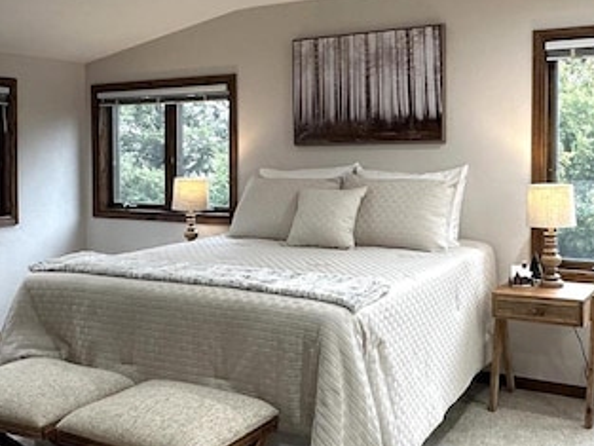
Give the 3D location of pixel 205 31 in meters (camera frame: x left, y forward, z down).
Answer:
(0.62, 4.92, -1.31)

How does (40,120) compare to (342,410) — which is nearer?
(342,410)

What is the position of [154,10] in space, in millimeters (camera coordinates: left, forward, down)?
(886, 4468, -1323)

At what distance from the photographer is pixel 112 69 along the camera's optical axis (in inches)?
212

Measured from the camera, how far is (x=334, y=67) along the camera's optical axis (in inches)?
173

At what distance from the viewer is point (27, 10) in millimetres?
4111

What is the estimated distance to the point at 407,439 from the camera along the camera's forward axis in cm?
265

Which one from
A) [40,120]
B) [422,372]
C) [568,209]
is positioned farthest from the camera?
[40,120]

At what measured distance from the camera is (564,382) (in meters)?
3.91

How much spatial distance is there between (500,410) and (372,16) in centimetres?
230

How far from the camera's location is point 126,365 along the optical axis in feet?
9.33

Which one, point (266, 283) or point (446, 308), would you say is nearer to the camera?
point (266, 283)

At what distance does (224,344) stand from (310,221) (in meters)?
1.39

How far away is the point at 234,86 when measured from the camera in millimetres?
4813

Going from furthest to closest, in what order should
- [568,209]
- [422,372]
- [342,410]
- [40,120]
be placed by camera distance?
1. [40,120]
2. [568,209]
3. [422,372]
4. [342,410]

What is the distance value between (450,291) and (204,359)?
3.95ft

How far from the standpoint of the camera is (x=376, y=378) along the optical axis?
2.50 m

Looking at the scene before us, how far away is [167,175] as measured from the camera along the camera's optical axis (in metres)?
5.31

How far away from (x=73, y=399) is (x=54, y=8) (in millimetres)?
2544

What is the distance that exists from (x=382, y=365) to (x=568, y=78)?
2.14 metres

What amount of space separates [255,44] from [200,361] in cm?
263

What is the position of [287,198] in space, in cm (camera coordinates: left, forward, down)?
(6, 420, -15)

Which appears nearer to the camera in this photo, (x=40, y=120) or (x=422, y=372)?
(x=422, y=372)
